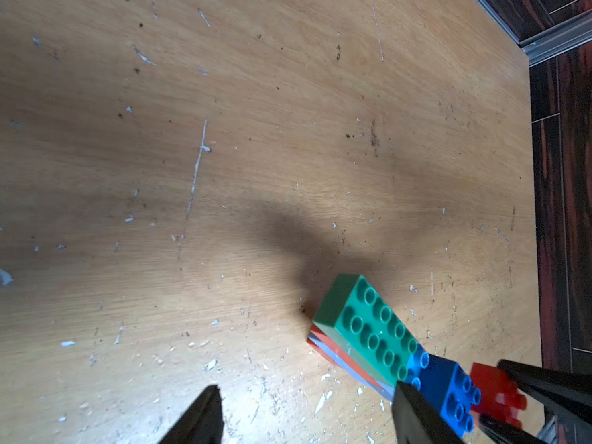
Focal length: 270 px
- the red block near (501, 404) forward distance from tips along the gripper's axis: 4.8 cm.
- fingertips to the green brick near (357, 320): 5.8 cm.
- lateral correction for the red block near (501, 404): Right.
